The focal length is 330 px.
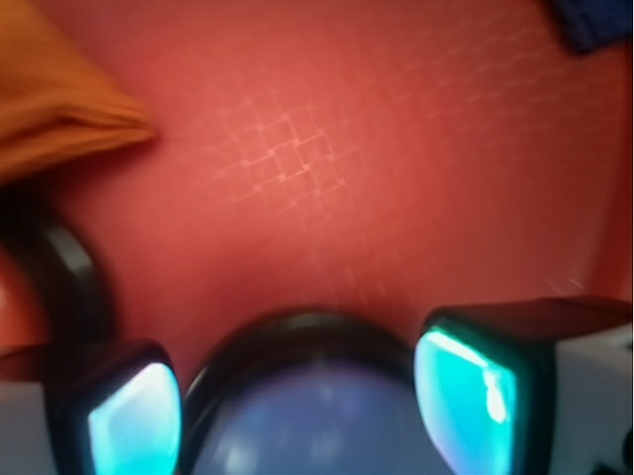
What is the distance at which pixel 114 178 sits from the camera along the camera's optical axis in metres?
0.092

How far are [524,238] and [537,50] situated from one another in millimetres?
66

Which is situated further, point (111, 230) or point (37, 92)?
point (111, 230)

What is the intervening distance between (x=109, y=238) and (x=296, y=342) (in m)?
0.064

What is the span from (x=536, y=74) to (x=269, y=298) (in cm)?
11.8

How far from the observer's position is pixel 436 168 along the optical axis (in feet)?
0.338

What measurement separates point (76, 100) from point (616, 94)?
0.176 metres

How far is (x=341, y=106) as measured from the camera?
99 millimetres

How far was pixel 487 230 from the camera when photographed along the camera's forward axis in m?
0.107

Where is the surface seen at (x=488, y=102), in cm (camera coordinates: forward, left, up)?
(10.3, -6.2, 4.6)

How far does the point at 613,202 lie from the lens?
0.361ft

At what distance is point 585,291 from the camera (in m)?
0.112

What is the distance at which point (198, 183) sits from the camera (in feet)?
0.314

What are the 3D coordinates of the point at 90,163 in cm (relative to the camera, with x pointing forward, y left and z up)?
(9.1, 6.1, 2.3)

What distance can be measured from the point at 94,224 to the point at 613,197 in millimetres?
178

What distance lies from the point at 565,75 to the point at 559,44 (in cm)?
1.2

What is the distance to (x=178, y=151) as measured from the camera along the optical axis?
0.309 ft

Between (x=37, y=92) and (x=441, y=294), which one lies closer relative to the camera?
(x=37, y=92)

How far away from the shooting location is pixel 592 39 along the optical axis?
9.9 centimetres

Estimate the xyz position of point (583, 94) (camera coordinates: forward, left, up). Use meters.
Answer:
(0.107, -0.103, 0.054)
